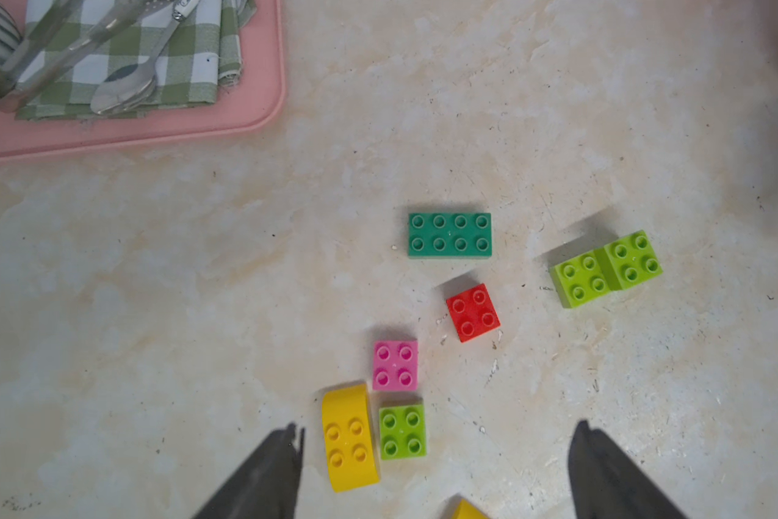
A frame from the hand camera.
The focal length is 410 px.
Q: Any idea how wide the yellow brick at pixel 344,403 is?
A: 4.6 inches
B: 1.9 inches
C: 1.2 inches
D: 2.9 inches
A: C
